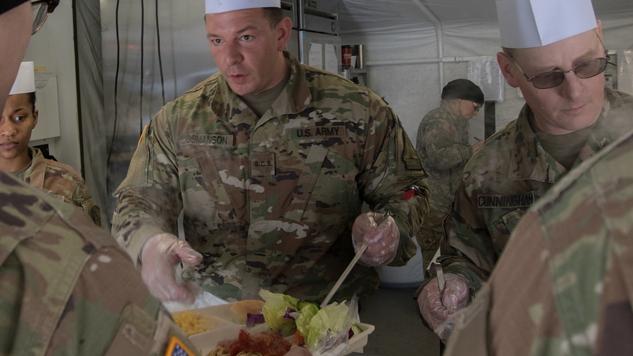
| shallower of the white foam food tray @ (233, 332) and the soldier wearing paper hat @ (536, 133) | the white foam food tray |
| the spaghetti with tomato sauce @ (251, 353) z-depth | 1.033 meters |
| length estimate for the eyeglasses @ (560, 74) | 0.155 meters |
